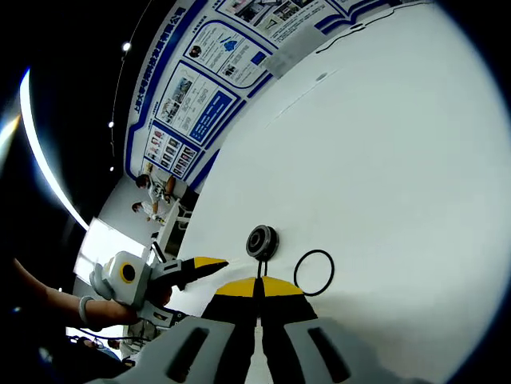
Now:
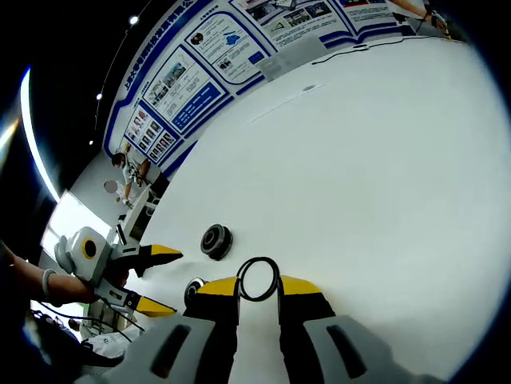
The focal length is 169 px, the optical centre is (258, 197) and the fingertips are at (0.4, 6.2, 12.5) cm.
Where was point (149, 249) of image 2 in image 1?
[192, 262]
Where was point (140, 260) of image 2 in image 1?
[183, 275]
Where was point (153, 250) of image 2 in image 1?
[196, 262]
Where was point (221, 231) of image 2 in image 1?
[266, 231]
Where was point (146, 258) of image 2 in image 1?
[189, 272]
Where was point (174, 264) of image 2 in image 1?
[220, 273]
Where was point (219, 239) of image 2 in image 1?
[266, 240]
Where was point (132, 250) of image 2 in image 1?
[173, 266]
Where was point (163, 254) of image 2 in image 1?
[207, 266]
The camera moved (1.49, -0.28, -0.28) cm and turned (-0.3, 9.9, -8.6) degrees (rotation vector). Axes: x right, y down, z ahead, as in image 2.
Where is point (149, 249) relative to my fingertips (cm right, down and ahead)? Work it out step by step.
Match in image 1: (192, 262)
Lens distortion: too large to triangulate
Depth by eye ≈ 20.2 cm
Right of the camera ≈ -15.9 cm
Down from the camera ≈ 7.5 cm
From the fingertips = (right, down, depth) − fingertips = (-15.9, 7.5, 20.2) − (0.4, 6.2, 12.5) = (-16.3, 1.3, 7.7) cm
Between the fingers? no
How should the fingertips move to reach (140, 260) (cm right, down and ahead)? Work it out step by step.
Match in image 1: (183, 275)
Lens distortion: too large to triangulate
Depth by eye ≈ 19.2 cm
Right of the camera ≈ -17.3 cm
Down from the camera ≈ 9.2 cm
From the fingertips = (right, down, depth) − fingertips = (-17.3, 9.2, 19.2) − (0.4, 6.2, 12.5) = (-17.7, 3.0, 6.7) cm
Between the fingers? no
